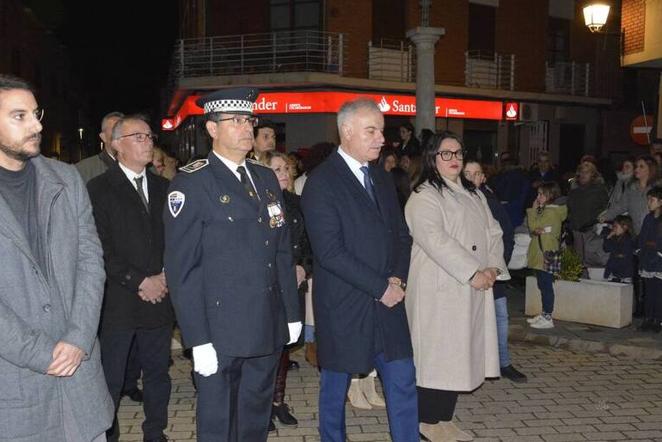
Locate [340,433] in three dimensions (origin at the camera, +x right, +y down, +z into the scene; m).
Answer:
(0.06, 1.35, 4.42)

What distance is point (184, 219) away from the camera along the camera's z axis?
3.66 m

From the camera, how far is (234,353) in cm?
370

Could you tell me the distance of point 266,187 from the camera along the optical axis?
4.03 metres

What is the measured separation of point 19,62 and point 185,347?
35.9m

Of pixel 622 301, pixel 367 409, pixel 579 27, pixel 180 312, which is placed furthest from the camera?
pixel 579 27

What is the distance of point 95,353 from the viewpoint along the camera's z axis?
324 cm

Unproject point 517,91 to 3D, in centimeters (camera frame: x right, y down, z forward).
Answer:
(627, -436, 2389)

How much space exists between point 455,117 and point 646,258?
14543 mm

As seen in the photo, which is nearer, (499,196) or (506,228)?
(506,228)

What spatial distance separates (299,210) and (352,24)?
16.1 metres

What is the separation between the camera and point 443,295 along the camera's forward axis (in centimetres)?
476

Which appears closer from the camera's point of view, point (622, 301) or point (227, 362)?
point (227, 362)

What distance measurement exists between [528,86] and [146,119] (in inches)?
849

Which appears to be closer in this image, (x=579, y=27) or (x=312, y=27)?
(x=312, y=27)

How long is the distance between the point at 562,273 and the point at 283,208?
602cm

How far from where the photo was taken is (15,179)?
308 centimetres

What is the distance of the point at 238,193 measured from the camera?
3801mm

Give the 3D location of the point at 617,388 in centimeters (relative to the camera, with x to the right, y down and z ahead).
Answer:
(263, 154, 649)

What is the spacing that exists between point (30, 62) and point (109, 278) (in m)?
37.6

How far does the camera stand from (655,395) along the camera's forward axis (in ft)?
20.7

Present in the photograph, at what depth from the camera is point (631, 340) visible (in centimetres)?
799

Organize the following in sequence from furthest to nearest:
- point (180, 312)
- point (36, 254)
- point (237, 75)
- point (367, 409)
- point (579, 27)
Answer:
point (579, 27) → point (237, 75) → point (367, 409) → point (180, 312) → point (36, 254)
